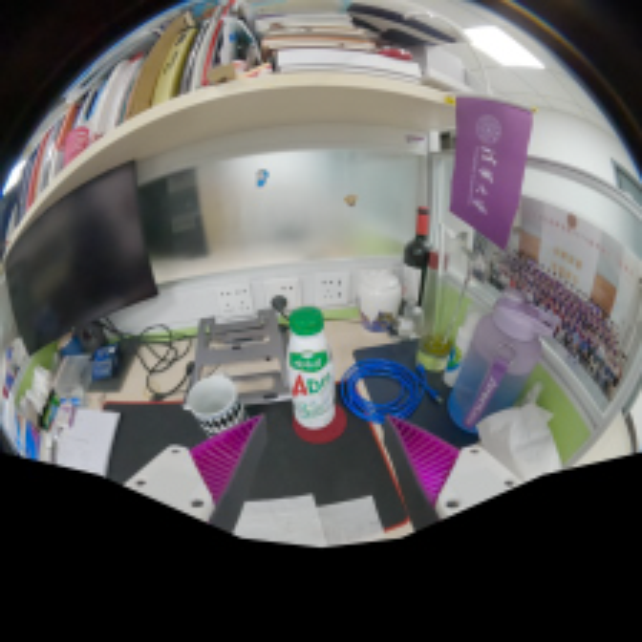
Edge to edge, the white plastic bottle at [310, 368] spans 4.8 cm.
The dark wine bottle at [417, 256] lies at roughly 52.0 cm from the camera.
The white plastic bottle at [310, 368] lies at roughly 28.9 cm from the camera.
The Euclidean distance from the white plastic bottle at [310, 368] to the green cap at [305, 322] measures 5.7 cm.
